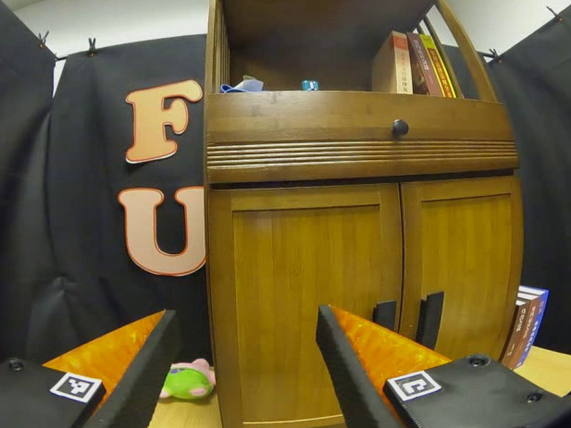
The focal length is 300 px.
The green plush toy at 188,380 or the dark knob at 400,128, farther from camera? the green plush toy
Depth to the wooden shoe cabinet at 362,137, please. 421 mm
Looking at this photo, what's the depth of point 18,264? 578 mm
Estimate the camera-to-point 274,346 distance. 408 mm
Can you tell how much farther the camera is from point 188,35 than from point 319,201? 560 mm
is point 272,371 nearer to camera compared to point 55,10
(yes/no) yes
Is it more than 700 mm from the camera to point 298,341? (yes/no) no
